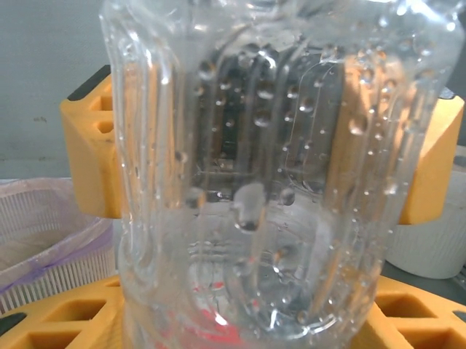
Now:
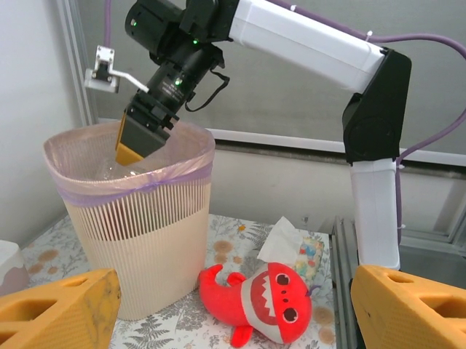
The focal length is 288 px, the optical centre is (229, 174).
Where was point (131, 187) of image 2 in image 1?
[7, 284]
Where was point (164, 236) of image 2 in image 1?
hidden
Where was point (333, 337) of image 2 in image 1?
out of view
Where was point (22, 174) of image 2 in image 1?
out of view
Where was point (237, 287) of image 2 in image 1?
out of view
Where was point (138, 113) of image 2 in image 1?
moved
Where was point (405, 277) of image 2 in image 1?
on the gripper
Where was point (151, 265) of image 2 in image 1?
out of view
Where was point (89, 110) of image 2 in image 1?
out of view
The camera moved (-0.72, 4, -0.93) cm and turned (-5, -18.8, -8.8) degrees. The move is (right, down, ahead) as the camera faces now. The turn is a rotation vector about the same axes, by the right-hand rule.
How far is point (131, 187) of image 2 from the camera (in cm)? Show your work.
Same point in image 1: (7, 284)
Lens distortion: small
Corrected for the turn = (7, 284) rotated by (5, 18.8, 8.8) degrees = (124, 218)
Disparity in y = 218 - 187 = 31 px
Pixels from centre = 218 - 174 = 44 px
Depth = (focal length * move down - pixels from centre * move ahead) / disparity = (288 * 4 - 44 * (-0.93)) / 31 = (1152 - (-40.92)) / 31 = 1192.92 / 31 = 38.5 cm
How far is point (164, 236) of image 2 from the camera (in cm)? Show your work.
Same point in image 1: hidden, so can't triangulate
Depth ~ 45.1 cm
